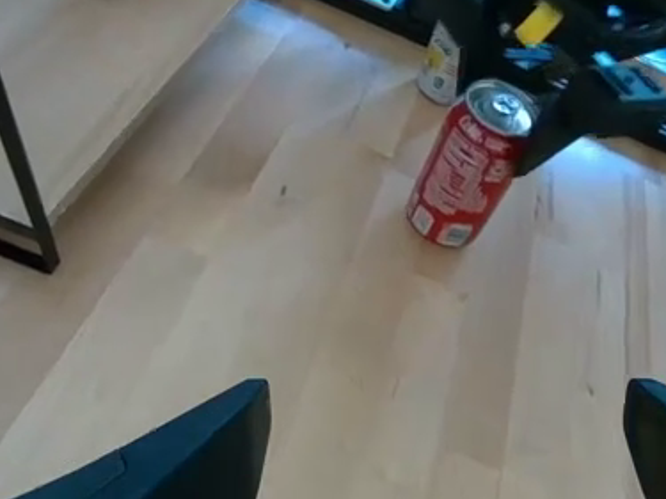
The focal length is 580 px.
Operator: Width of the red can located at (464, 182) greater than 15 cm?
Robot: No.
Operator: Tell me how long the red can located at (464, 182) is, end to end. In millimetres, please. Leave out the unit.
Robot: 127
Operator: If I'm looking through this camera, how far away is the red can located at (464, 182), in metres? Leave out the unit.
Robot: 0.410
